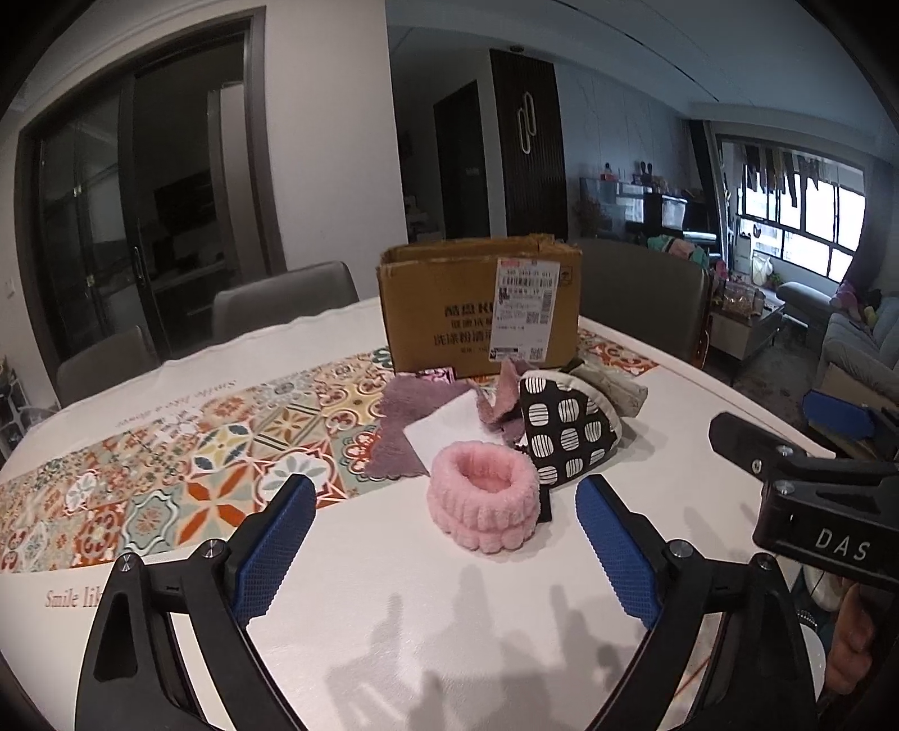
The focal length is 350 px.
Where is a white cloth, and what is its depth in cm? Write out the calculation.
Location: (454, 422)
Opposite edges: (418, 456), (480, 420)
Size in the image = sqrt((480 - 418)**2 + (456 - 420)**2) = 72 px
Actual size ~ 6.7 cm
Depth = focal length * actual size / size in the image = 350 * 6.7 / 72 = 32.6 cm
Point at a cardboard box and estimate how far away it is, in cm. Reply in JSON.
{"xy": [438, 290], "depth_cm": 36.6}
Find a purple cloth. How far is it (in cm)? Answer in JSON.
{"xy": [410, 399], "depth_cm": 35.4}
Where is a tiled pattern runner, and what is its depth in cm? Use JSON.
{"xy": [176, 481], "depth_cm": 29.0}
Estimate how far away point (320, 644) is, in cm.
16.0
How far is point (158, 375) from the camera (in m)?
0.565
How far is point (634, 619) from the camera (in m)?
0.154
